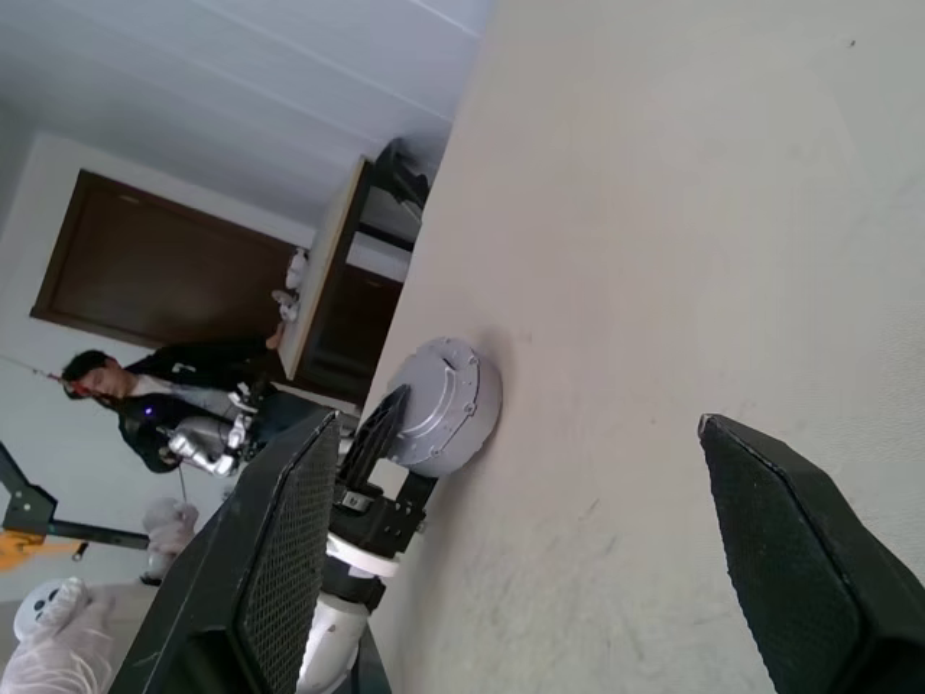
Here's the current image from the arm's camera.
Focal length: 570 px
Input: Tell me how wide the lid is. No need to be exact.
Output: 6 centimetres.
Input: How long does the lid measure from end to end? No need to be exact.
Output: 9 centimetres.
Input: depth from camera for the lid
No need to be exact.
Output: 35 centimetres.
